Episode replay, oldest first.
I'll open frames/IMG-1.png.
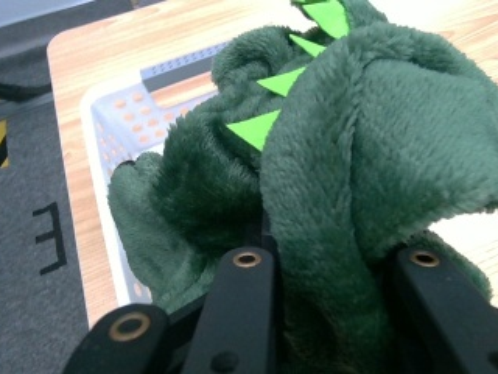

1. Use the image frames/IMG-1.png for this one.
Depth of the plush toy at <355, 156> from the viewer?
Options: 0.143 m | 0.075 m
0.075 m
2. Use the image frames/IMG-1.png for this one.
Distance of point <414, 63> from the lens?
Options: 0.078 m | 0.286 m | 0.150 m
0.078 m
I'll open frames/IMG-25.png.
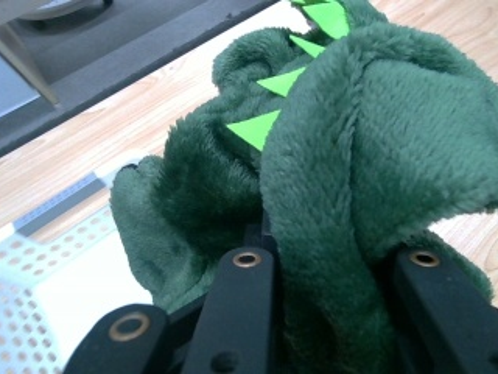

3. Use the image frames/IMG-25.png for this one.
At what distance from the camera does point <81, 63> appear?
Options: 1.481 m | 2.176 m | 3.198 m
1.481 m
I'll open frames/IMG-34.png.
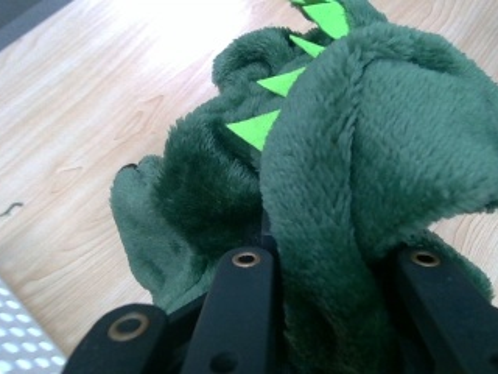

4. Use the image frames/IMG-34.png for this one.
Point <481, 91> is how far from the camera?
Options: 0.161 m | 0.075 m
0.075 m
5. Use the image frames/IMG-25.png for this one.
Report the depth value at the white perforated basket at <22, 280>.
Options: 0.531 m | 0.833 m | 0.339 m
0.339 m
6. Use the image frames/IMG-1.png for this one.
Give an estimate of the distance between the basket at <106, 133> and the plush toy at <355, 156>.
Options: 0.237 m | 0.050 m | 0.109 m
0.237 m
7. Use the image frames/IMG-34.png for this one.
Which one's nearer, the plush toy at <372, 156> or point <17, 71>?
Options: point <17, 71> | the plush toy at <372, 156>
the plush toy at <372, 156>
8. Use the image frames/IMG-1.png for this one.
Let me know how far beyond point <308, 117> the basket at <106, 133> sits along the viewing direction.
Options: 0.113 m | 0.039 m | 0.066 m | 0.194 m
0.194 m
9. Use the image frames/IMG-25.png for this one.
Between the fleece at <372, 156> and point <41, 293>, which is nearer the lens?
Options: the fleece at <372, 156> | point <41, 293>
the fleece at <372, 156>
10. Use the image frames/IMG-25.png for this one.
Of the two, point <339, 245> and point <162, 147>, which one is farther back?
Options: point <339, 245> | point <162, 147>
point <162, 147>
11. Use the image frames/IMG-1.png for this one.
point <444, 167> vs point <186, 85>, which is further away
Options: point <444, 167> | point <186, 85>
point <186, 85>
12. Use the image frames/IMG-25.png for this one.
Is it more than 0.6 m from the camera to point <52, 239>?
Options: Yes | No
No
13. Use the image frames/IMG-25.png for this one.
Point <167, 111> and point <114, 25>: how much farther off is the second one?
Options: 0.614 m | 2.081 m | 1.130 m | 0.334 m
1.130 m
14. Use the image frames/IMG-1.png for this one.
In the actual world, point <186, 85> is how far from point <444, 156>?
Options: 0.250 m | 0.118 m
0.250 m
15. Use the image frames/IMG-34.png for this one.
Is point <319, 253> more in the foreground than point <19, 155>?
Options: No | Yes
Yes
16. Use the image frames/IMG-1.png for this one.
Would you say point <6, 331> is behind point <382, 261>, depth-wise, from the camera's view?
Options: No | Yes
Yes
